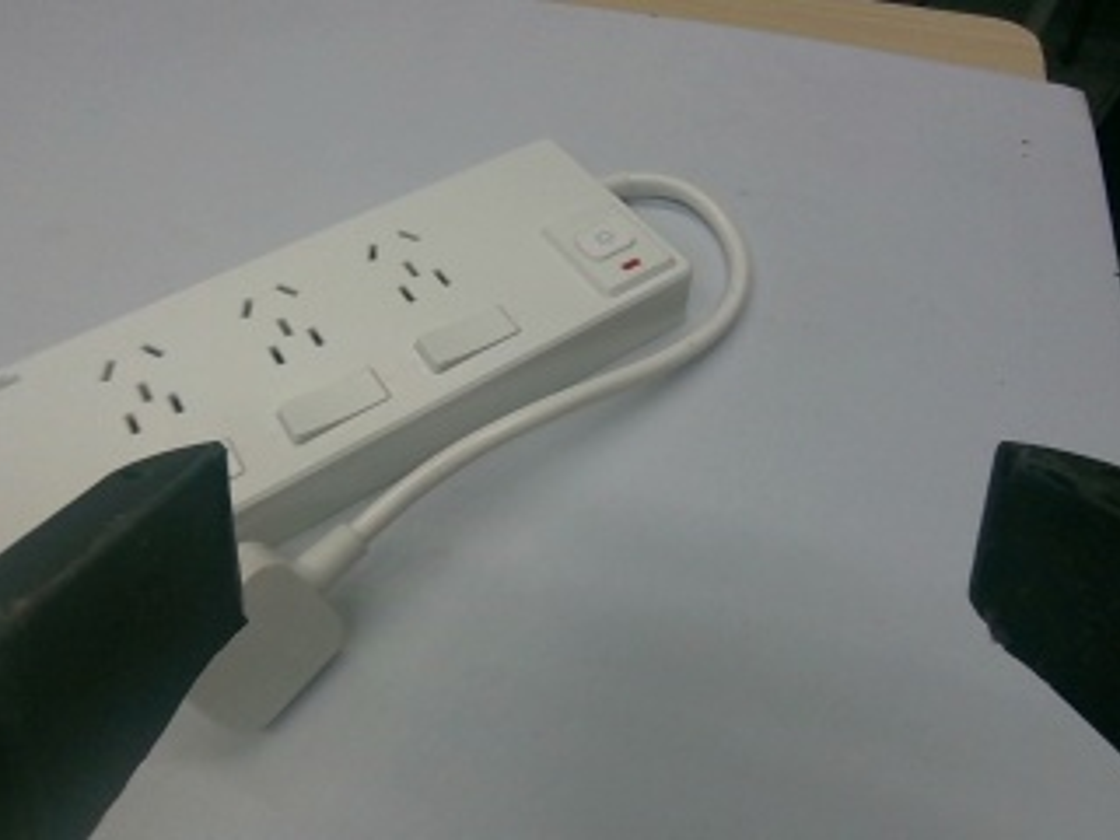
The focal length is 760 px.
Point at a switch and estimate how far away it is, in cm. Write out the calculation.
Pixel: (334, 404)
Endpoints: (284, 427), (378, 380)
Span in pixels = sqrt((378 - 284)**2 + (427 - 380)**2) = 105 px
Physical span ~ 2.9 cm
Distance = focal length * physical span / span in pixels = 760 * 2.9 / 105 = 21.0 cm
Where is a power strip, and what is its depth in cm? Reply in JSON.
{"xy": [355, 348], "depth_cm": 22.7}
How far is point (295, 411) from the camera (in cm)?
21.3
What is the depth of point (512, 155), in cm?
28.0
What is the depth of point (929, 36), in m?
0.409
